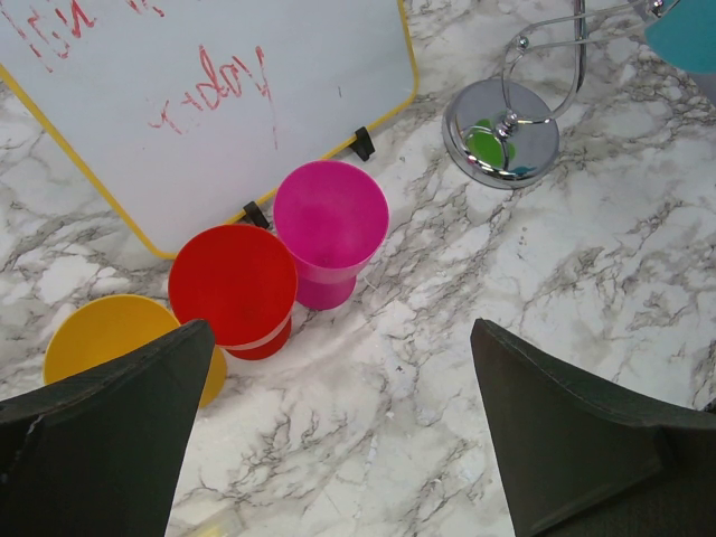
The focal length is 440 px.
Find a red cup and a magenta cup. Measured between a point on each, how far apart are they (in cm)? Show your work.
Red cup: pixel (232, 276), depth: about 34.3 cm
Magenta cup: pixel (331, 217), depth: about 38.6 cm
Difference in the image plane: about 9.1 cm
Depth difference = 38.6 - 34.3 = 4.3 cm
Distance = sqrt(difference in the image plane^2 + depth difference^2) = sqrt(9.1^2 + 4.3^2) = 10.1 cm
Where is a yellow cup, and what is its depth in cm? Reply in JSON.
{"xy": [110, 327], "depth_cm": 29.6}
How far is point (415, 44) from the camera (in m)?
0.574
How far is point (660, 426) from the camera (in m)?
0.058
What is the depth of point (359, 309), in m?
0.465
